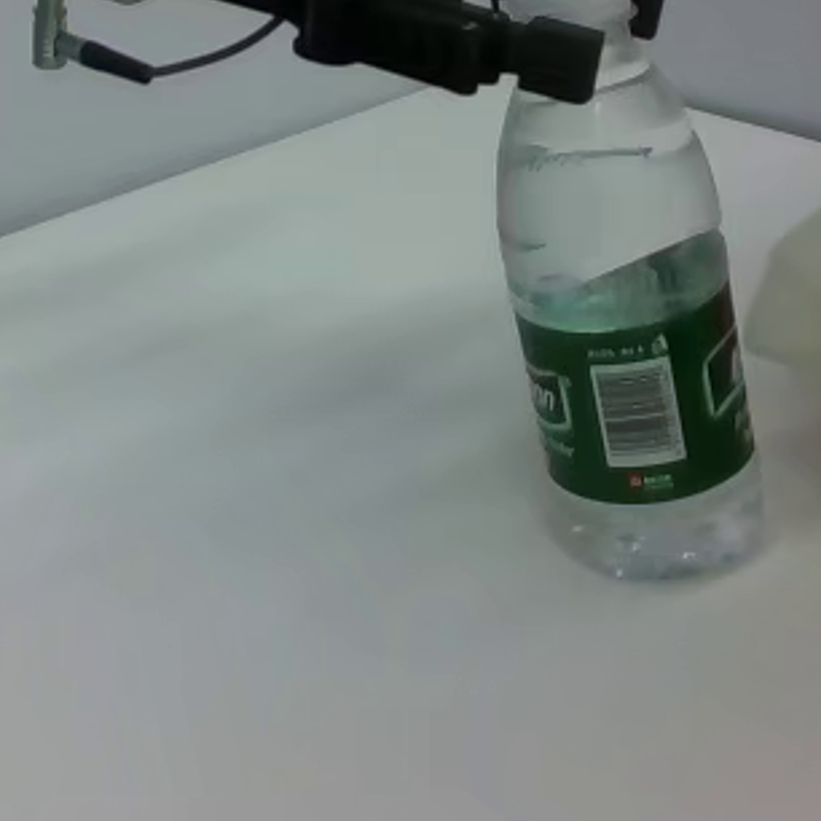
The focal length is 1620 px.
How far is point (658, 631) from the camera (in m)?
0.45
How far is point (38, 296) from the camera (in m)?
0.82
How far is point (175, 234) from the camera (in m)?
0.86
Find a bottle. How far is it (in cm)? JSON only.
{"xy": [610, 207], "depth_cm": 42.8}
